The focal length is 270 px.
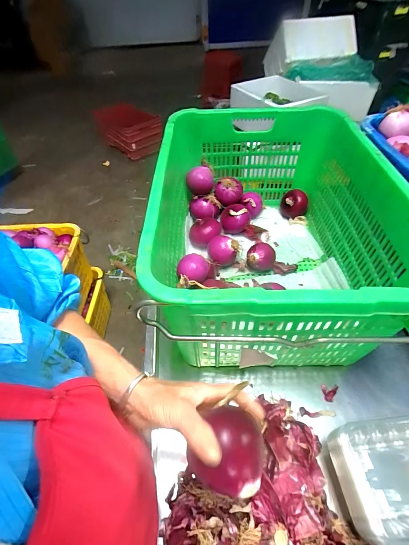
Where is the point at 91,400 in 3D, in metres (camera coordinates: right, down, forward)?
(-0.100, 0.113, 0.237)

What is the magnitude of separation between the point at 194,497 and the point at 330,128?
0.786 m

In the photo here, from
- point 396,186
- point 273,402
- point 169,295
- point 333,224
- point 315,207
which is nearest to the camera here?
point 169,295

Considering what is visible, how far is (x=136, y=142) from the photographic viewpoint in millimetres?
2245

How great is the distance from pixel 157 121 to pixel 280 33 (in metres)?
0.949

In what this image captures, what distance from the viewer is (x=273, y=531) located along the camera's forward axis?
1.078ft

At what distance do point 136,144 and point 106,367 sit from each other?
2326 millimetres

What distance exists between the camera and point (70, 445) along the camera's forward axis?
200mm

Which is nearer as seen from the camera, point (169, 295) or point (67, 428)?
point (67, 428)

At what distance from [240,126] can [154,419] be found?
67.9cm

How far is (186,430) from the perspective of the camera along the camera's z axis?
248 mm

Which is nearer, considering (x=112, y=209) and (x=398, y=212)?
(x=398, y=212)

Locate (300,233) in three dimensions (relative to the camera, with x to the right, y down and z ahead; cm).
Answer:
(27.2, -11.0, 75.9)

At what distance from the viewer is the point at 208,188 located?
0.749m

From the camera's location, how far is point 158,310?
0.383 metres

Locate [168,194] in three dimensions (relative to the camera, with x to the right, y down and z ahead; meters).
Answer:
(-0.091, -0.194, 0.669)

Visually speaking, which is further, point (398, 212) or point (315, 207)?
point (315, 207)

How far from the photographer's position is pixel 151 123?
2042mm

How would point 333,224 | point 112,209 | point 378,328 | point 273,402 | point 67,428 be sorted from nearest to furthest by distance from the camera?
point 67,428 → point 378,328 → point 273,402 → point 333,224 → point 112,209

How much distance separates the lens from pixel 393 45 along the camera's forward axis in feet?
6.521

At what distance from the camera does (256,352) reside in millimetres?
392

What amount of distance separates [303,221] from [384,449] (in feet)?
1.837

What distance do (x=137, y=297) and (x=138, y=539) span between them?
1.433 metres
